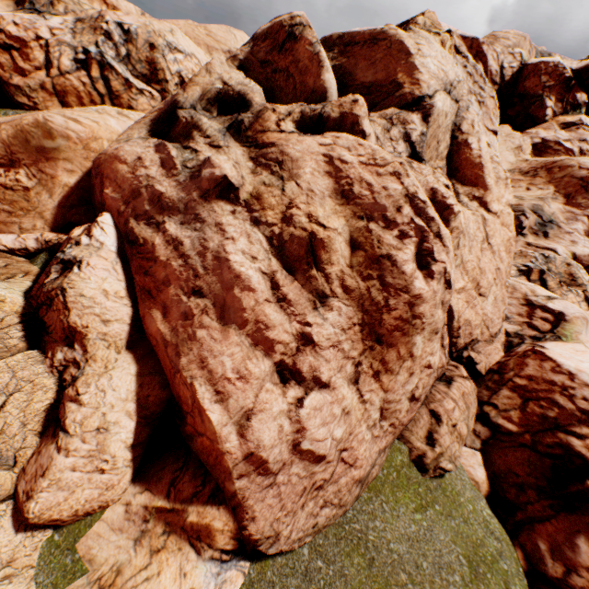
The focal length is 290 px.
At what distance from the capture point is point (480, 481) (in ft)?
21.6

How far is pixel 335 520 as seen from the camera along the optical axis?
534cm

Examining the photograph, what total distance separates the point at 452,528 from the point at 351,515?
2.04 meters

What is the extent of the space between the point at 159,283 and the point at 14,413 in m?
3.19

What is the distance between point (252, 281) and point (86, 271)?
10.4 ft

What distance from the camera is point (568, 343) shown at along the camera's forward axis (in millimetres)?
8789

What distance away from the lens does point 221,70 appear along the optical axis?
7.00m

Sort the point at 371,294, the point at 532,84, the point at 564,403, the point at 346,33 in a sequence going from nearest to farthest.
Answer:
the point at 371,294, the point at 564,403, the point at 346,33, the point at 532,84

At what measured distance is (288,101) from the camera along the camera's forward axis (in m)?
8.23

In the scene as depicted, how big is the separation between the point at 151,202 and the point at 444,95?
831 centimetres

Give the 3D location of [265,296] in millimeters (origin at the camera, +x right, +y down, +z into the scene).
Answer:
(-498, 40, 5059)

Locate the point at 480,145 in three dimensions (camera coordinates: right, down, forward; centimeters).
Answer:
(597, -476, 944)

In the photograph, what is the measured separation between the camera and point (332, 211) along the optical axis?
5711mm

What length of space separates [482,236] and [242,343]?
328 inches

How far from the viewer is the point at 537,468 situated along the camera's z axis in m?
6.36

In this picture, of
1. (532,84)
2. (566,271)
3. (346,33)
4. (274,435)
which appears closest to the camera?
(274,435)

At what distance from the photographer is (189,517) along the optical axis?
4.75 metres

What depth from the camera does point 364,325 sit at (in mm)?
5199

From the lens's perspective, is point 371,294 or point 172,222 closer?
point 371,294

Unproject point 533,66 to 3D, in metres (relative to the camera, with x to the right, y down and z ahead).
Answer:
(18.17, -17.33, 22.41)

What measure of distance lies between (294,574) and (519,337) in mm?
9144

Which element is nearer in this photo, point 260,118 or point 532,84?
point 260,118

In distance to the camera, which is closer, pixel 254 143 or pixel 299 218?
pixel 299 218
